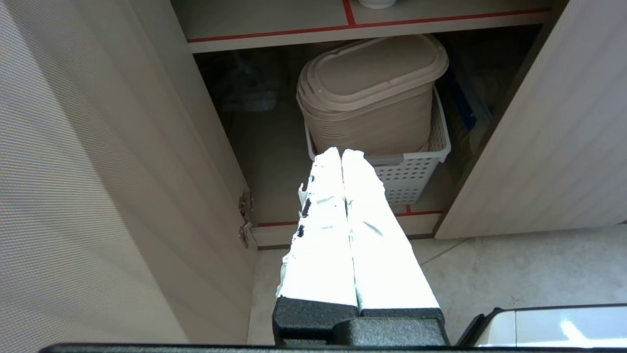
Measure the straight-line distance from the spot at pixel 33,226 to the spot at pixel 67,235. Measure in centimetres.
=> 2.6 cm
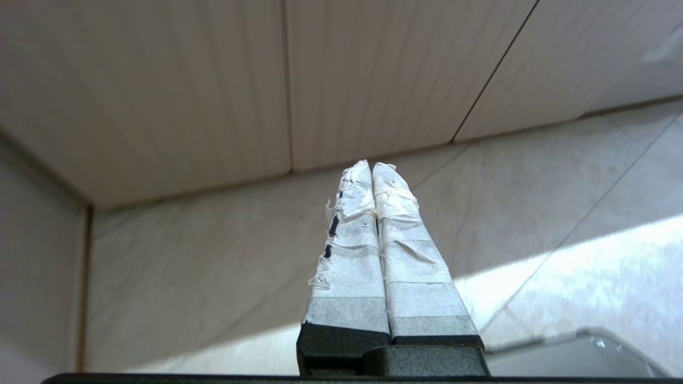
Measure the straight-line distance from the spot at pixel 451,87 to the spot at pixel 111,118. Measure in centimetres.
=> 61.0 cm
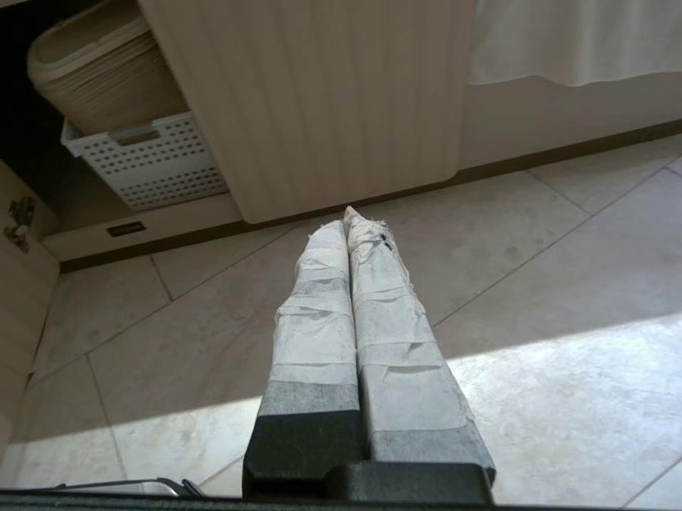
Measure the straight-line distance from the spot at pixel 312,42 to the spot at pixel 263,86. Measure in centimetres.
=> 9.3 cm
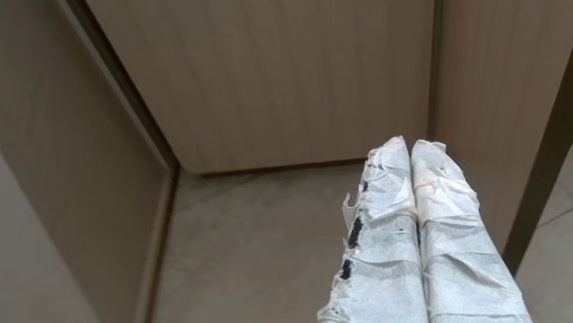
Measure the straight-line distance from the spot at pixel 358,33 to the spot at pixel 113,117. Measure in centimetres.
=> 37.2 cm
